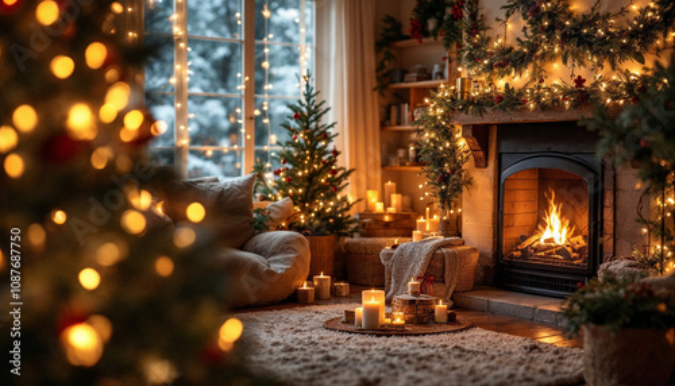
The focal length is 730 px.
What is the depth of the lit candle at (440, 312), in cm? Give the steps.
Endpoints: (441, 299), (440, 323)
Physical size ~ 13.2 cm
Size in the image = sqrt((441 - 440)**2 + (323 - 299)**2) = 24 px
Distance from the camera = focal length * physical size / size in the image = 730 * 13.2 / 24 = 401.5 cm
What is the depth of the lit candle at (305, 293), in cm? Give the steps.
Endpoints: (305, 281), (305, 304)
Physical size ~ 15.4 cm
Size in the image = 304 - 281 = 23 px
Distance from the camera = focal length * physical size / size in the image = 730 * 15.4 / 23 = 488.8 cm
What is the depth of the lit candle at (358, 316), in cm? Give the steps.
Endpoints: (358, 306), (358, 327)
Physical size ~ 10.7 cm
Size in the image = 327 - 306 = 21 px
Distance from the camera = focal length * physical size / size in the image = 730 * 10.7 / 21 = 372.0 cm
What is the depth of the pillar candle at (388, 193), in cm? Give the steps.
Endpoints: (390, 180), (389, 206)
Physical size ~ 22.3 cm
Size in the image = sqrt((390 - 389)**2 + (206 - 180)**2) = 26 px
Distance from the camera = focal length * physical size / size in the image = 730 * 22.3 / 26 = 626.1 cm
